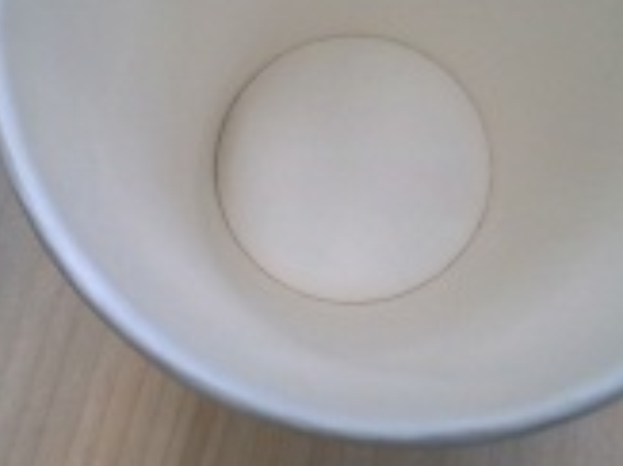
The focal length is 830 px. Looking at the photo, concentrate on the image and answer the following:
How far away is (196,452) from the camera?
211 mm

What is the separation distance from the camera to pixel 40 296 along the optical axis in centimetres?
21.8

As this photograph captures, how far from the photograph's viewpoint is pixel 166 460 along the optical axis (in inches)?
8.18

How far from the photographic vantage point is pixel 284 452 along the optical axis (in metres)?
0.22

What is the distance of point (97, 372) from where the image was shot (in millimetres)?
213

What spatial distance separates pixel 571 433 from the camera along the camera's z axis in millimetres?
243

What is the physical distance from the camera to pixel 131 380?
0.21 meters
